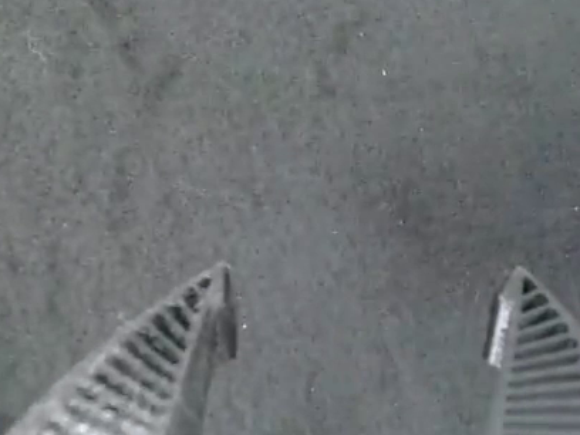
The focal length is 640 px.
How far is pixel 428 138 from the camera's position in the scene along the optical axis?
0.185 meters

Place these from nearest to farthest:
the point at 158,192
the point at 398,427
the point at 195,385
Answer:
the point at 195,385 → the point at 398,427 → the point at 158,192

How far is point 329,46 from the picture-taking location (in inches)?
7.62

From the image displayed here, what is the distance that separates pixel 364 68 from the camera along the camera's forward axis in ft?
0.626

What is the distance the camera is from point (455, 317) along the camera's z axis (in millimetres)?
175

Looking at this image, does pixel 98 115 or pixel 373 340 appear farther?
pixel 98 115

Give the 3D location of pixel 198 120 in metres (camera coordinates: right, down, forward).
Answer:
(-0.028, -0.030, 0.195)

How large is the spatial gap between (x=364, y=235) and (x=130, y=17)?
0.101 meters

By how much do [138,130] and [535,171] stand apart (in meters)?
0.117

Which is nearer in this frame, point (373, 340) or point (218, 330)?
point (218, 330)

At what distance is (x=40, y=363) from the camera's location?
18.9 cm

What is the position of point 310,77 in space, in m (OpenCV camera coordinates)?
(0.006, -0.042, 0.193)

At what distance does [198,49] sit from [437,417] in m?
0.127

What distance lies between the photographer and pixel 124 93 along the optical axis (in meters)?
0.200

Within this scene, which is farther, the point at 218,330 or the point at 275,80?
the point at 275,80

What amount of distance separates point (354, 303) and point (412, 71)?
0.229ft

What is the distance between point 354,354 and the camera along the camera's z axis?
17.7cm

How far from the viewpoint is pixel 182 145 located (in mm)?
194

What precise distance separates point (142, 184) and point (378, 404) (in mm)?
93

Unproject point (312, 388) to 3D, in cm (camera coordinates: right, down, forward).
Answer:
(0.6, 4.7, 17.7)

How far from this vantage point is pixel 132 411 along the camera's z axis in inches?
3.61

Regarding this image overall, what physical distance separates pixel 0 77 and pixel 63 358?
9.1cm

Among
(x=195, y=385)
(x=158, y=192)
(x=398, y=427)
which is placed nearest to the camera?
(x=195, y=385)
